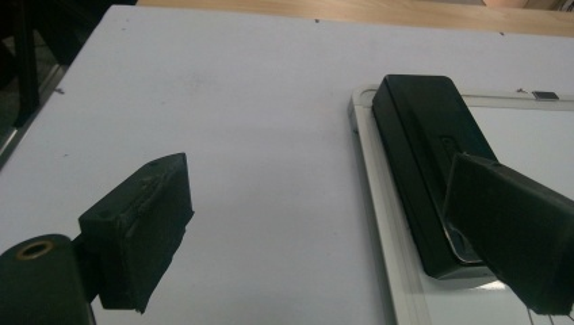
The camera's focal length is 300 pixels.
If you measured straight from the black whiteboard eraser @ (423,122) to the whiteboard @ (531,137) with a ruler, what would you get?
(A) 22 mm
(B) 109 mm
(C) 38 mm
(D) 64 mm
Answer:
B
